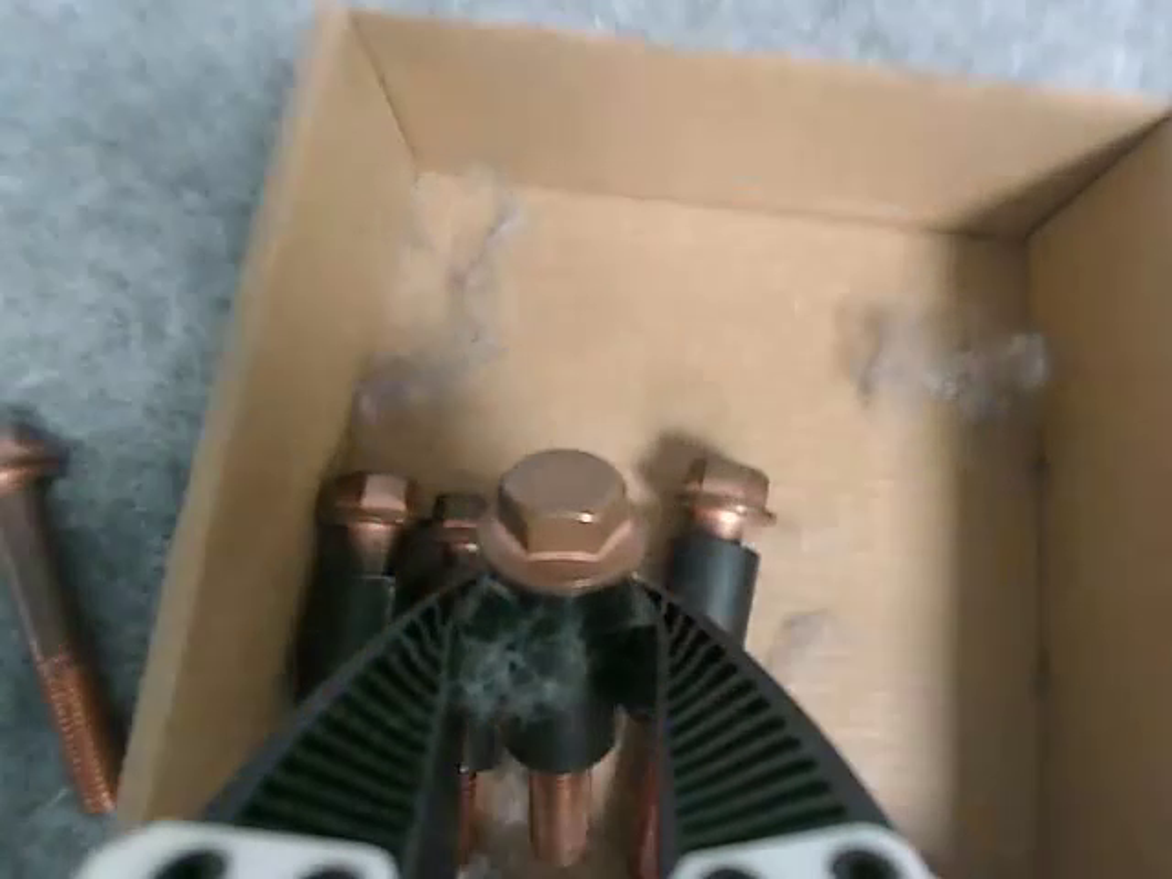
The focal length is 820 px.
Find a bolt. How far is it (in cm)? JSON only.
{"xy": [30, 458], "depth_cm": 16.6}
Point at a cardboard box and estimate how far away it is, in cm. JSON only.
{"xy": [718, 202], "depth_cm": 19.5}
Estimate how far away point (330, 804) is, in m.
0.079
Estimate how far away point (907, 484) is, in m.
0.182
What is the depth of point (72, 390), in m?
0.182
